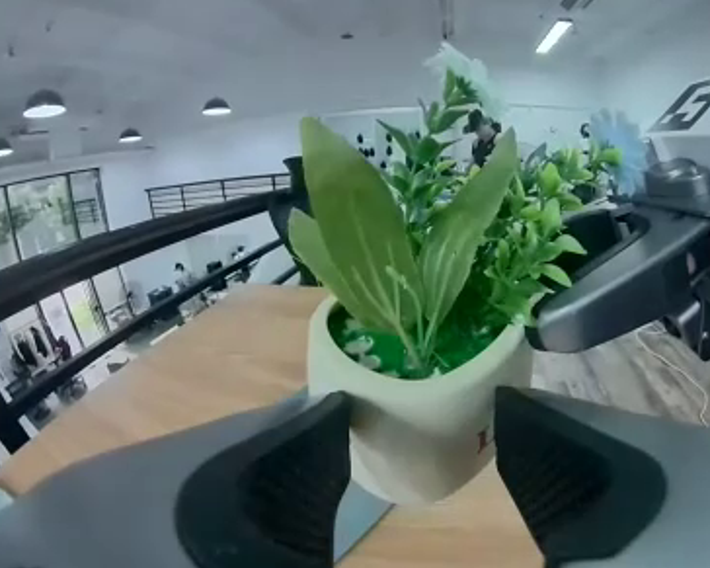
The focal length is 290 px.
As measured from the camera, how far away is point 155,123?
621.8 cm

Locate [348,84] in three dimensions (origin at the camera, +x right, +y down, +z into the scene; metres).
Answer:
(-0.257, -3.807, 4.981)

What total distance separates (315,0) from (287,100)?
2.29 meters

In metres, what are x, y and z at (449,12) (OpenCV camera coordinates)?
(1.199, -3.913, 3.067)

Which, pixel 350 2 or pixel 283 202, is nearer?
pixel 283 202

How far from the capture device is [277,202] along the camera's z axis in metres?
1.13

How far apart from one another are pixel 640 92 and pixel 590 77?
112.9cm

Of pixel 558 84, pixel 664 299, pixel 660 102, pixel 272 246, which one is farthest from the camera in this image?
pixel 558 84

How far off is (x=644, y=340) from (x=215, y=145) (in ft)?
25.56

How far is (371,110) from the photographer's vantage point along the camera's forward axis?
16.782 feet

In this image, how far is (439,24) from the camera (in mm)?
3724

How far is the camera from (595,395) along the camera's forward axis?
1.16m

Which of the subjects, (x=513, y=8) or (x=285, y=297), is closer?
(x=285, y=297)

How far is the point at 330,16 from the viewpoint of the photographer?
3.71m

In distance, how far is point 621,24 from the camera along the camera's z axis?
7.022 feet

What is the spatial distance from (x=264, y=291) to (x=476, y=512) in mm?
804

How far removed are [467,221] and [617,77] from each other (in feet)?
20.66

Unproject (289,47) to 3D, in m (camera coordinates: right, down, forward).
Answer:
(-1.482, -4.573, 4.818)

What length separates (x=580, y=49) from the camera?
326.2 cm

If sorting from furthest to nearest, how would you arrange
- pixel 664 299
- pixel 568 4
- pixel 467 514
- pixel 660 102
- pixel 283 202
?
pixel 660 102 > pixel 568 4 > pixel 283 202 > pixel 467 514 > pixel 664 299

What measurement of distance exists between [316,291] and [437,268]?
806 millimetres

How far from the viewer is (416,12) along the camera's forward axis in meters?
3.45

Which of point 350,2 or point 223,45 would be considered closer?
point 350,2
